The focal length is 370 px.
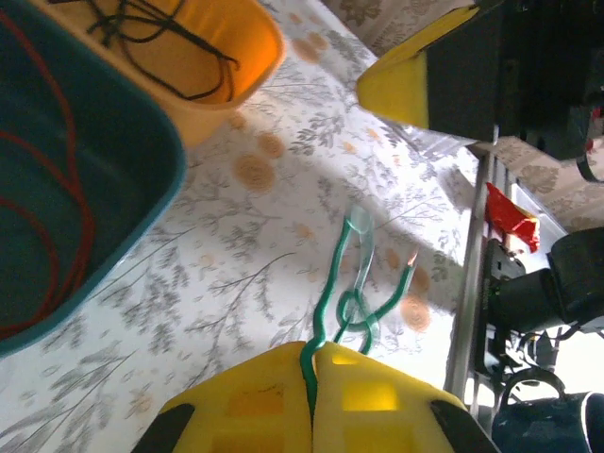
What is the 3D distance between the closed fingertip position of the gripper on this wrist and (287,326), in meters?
0.184

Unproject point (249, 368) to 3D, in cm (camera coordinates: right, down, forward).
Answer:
(-1.2, 3.0, 7.7)

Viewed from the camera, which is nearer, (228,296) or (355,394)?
(355,394)

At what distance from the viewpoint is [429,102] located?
16.4cm

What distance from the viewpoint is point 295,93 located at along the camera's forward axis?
401mm

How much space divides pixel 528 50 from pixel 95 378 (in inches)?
10.44

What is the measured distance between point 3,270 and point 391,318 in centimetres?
28.3

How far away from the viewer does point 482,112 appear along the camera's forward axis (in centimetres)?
16.4

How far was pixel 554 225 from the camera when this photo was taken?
0.638 m

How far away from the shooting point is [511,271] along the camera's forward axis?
1.532 feet

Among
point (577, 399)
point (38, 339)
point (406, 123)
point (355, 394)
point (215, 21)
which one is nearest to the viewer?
point (355, 394)

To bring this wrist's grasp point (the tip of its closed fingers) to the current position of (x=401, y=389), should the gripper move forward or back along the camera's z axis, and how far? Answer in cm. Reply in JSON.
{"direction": "back", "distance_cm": 2.7}

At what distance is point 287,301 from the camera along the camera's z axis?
281mm

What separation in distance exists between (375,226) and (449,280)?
11.2 cm

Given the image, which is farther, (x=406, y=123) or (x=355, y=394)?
(x=406, y=123)

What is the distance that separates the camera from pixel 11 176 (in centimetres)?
21.1

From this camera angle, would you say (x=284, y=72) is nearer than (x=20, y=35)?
No

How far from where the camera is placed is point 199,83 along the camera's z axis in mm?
322

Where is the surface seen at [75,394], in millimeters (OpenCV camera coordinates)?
(-118, 87, 188)

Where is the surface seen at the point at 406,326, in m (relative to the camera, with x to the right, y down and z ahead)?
(0.094, 0.092, 0.340)

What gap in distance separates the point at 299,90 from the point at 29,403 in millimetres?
354

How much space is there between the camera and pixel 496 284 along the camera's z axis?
1.398 feet

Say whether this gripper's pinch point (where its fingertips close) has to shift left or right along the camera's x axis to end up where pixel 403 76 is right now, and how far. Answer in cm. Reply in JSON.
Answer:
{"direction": "right", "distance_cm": 4.2}

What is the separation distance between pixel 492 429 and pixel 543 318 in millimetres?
122

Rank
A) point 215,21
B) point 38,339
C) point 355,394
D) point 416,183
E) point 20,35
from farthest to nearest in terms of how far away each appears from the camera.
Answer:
point 416,183 → point 215,21 → point 20,35 → point 38,339 → point 355,394

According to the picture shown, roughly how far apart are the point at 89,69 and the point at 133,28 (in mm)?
132

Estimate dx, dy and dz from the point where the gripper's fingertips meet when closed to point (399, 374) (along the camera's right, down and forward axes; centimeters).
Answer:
(1.7, -0.5, -2.1)
